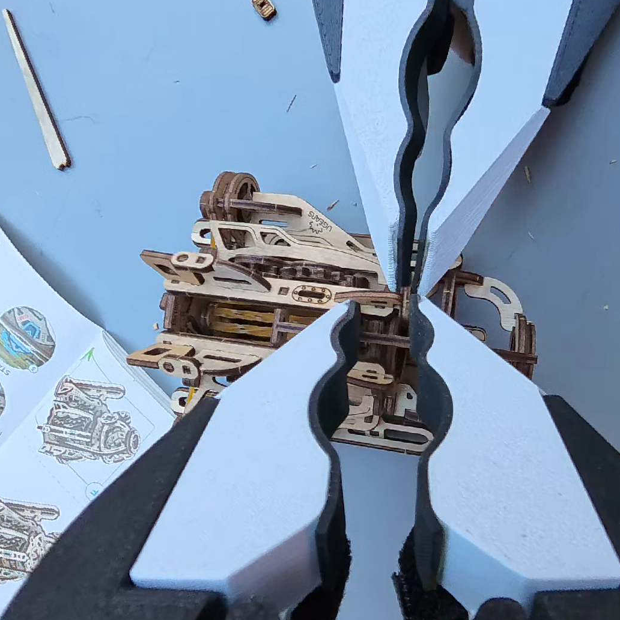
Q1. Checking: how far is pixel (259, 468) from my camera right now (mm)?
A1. 81

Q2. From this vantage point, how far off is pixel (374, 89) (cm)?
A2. 14.2

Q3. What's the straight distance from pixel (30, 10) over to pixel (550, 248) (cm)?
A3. 30.7

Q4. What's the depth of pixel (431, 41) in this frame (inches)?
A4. 5.7

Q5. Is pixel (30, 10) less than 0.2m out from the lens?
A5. no

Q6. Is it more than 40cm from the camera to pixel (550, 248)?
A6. no

